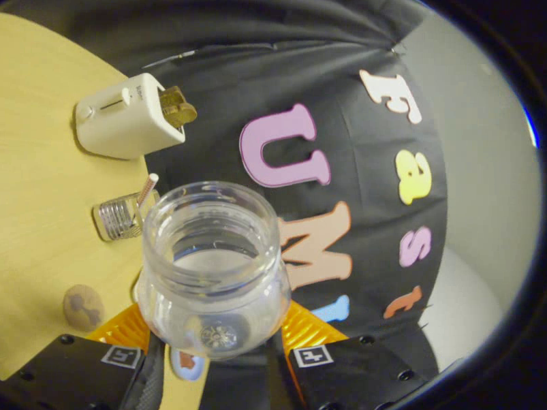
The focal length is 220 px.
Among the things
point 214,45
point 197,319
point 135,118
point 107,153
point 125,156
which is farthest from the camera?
point 214,45

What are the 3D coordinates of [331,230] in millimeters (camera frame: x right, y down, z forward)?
(216, 104, 800)

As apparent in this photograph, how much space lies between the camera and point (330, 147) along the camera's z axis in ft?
2.623

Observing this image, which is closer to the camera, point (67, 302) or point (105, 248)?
point (67, 302)

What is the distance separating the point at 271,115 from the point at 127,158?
1.804 feet

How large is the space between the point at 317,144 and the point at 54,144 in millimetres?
784

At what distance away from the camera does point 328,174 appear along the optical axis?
79.6 cm

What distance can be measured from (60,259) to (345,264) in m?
0.859

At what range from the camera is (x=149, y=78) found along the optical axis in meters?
0.297

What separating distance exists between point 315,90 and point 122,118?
2.542 feet

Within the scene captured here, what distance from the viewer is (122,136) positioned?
302 mm

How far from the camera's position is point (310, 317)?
11.0 centimetres

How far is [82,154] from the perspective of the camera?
29.0 cm

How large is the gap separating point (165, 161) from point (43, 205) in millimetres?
595

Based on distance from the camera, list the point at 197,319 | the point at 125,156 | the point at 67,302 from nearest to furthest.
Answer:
the point at 197,319 → the point at 67,302 → the point at 125,156

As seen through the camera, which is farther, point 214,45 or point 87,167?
point 214,45

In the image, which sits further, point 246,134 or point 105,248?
point 246,134

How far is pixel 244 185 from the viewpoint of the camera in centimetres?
77.0

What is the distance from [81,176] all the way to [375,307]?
3.834 ft

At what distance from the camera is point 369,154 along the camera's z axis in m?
0.817

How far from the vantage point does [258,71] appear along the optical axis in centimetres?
76.5

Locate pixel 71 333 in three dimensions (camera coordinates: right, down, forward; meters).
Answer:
(-0.241, 0.194, 0.145)

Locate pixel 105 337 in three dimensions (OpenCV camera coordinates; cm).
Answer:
(-7.2, 7.2, 6.3)
